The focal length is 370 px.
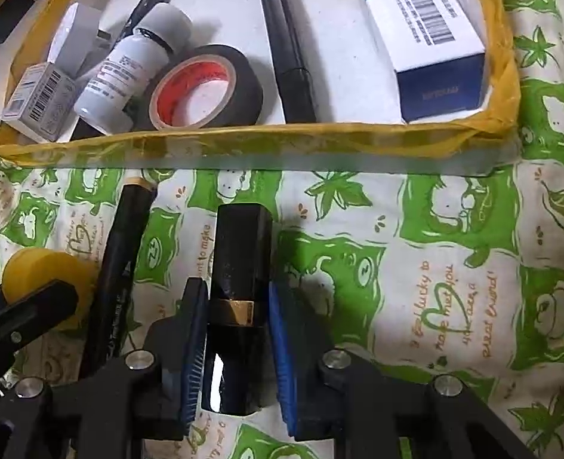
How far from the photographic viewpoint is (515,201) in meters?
0.114

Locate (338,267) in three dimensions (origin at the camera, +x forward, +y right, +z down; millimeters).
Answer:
(131, 21, 14)

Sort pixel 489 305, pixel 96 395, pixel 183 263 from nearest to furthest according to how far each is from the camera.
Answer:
pixel 96 395 → pixel 489 305 → pixel 183 263

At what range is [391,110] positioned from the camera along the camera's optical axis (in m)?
0.142

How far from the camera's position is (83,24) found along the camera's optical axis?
195 millimetres

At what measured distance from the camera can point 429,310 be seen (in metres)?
0.116

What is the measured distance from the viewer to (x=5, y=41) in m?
1.776

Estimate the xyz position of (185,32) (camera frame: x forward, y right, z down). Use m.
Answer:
(0.179, -0.052, -0.110)

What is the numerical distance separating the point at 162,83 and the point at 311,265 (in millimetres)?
118

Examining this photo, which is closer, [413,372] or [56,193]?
[413,372]

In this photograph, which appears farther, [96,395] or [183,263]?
[183,263]

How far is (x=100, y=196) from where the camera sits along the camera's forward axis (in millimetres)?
188

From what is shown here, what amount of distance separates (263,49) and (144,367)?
0.161m

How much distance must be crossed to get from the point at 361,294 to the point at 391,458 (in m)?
0.074

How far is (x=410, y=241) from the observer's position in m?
0.124

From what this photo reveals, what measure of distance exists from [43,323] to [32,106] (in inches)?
5.76

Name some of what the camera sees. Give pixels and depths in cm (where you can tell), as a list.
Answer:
- black pen (283, 34): 15.8 cm
- gold band (237, 309)
- tape roll (206, 86): 18.1 cm
- tray (239, 140): 12.3 cm
- blue-white box (424, 23): 10.8 cm

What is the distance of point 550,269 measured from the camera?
105 mm
